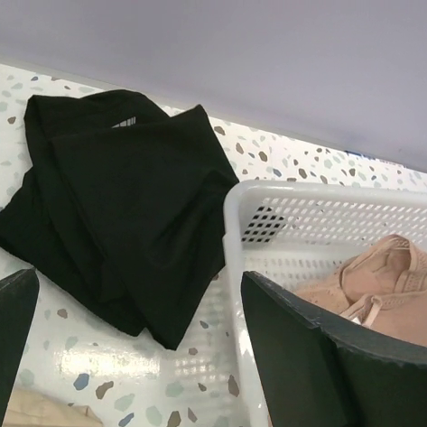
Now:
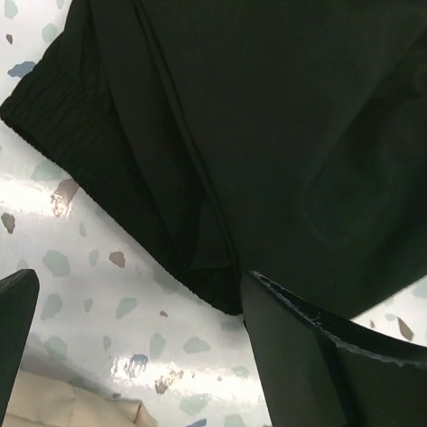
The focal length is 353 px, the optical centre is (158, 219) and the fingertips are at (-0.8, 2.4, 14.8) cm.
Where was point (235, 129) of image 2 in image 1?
[115, 226]
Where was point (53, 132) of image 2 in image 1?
[18, 236]
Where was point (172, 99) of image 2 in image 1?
[82, 215]
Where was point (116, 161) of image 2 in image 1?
[55, 250]
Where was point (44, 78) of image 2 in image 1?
[12, 211]
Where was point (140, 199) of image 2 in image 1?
[72, 269]
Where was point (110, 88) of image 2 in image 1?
[49, 212]
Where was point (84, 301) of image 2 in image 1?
[43, 343]
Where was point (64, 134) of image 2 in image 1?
[25, 237]
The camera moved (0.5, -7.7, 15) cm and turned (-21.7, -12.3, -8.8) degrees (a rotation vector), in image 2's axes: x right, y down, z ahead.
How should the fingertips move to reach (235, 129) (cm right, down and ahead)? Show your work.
Match in image 1: (115, 226)
Lens distortion: small
Without the rotation = (115, 226) rotated by (21.7, 12.3, 8.8) degrees = (202, 86)
Shift in y = 86 - 129 = -43 px
Pixels from centre = 86 - 219 = -133 px
Depth = (focal length * move down - pixels from centre * move ahead) / shift = (353 * (-7.7) - (-133) * 15) / (-43) = (-2718.1 - (-1995)) / (-43) = -723.1 / (-43) = 16.8 cm
Right of the camera = (x - centre x) * depth / focal length = (235 - 158) * 16.8 / 353 = 3.7 cm
Down from the camera = (y - centre y) * depth / focal length = (129 - 219) * 16.8 / 353 = -4.3 cm
Offset = (right, down, depth) - fingertips = (3.7, -4.3, 16.8) - (-0.8, 2.4, 14.8) = (4.5, -6.7, 2.0) cm
Would closing now pinch that exact spot? no
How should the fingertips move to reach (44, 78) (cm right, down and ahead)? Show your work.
Match in image 1: (12, 211)
Lens distortion: small
Without the rotation = (12, 211) rotated by (21.7, 12.3, 8.8) degrees = (99, 56)
Shift in x = 99 - 44 = 55 px
Pixels from centre = 99 - 158 = -59 px
Depth = (focal length * move right - pixels from centre * move ahead) / shift = (353 * 0.5 - (-59) * 15) / 55 = (176.5 - (-885)) / 55 = 1061.5 / 55 = 19.3 cm
Right of the camera = (x - centre x) * depth / focal length = (44 - 158) * 19.3 / 353 = -6.2 cm
Down from the camera = (y - centre y) * depth / focal length = (78 - 219) * 19.3 / 353 = -7.7 cm
Offset = (right, down, depth) - fingertips = (-6.2, -7.7, 19.3) - (-0.8, 2.4, 14.8) = (-5.4, -10.1, 4.5) cm
Would closing now pinch that exact spot? no
